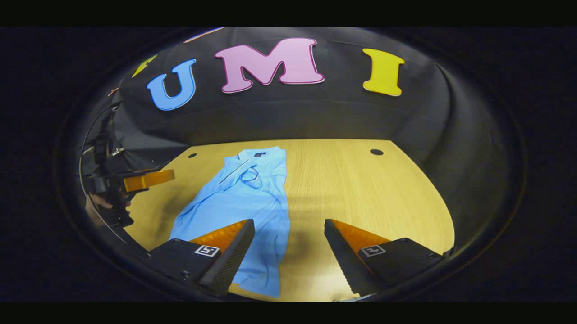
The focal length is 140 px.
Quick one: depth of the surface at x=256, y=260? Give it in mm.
207
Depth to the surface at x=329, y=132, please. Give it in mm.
592
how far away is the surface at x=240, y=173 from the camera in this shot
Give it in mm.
435
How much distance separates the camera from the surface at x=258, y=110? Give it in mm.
516
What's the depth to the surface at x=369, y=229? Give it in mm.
237
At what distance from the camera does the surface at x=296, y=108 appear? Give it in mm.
498
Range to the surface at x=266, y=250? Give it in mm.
227
